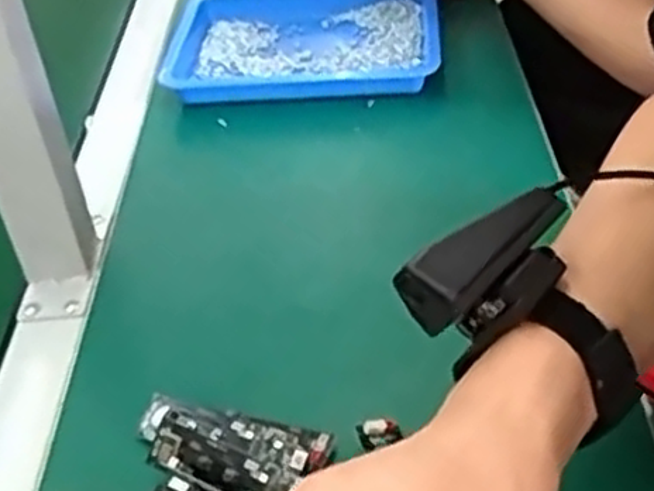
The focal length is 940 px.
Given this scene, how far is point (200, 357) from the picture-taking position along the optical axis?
20.91 inches

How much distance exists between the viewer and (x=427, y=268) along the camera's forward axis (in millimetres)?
344

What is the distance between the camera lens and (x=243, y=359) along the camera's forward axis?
1.762 feet

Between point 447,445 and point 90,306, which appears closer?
point 447,445

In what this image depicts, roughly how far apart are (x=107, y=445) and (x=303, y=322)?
0.137m

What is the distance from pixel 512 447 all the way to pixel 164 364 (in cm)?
27.0

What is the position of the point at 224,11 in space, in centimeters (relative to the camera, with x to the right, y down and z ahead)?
(-9.1, -20.9, 84.2)

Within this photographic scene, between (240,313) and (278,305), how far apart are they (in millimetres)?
24

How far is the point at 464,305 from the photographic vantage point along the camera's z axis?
1.105ft

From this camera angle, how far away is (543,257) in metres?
0.353

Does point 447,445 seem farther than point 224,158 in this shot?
No

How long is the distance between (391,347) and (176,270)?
139 millimetres

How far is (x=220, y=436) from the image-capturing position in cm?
45.9

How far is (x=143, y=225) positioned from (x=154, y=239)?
2.1 centimetres

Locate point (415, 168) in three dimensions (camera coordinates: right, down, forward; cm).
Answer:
(6.1, -5.3, 64.7)

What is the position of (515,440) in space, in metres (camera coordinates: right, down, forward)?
(0.061, 0.063, 0.301)

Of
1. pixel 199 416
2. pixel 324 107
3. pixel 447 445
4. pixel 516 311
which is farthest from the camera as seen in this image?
pixel 324 107

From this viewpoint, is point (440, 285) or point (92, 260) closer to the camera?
point (440, 285)

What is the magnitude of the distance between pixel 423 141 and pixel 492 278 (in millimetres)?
336

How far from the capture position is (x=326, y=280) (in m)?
0.580

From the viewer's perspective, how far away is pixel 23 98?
501 millimetres

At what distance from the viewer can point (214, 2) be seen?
84.1 centimetres

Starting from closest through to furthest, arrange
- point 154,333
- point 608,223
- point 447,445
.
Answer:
point 447,445 → point 608,223 → point 154,333
